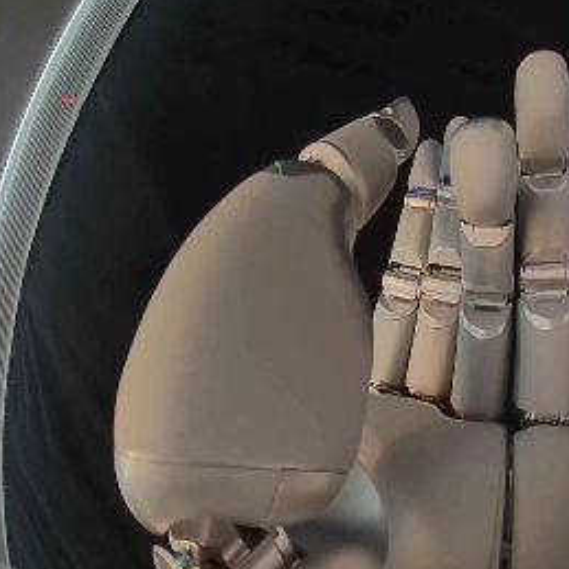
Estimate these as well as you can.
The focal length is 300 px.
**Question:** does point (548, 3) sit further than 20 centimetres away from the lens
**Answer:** yes

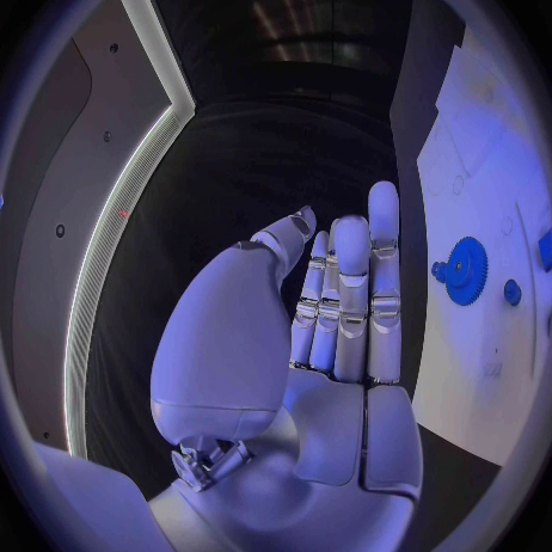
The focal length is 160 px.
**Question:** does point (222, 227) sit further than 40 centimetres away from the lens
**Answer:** yes

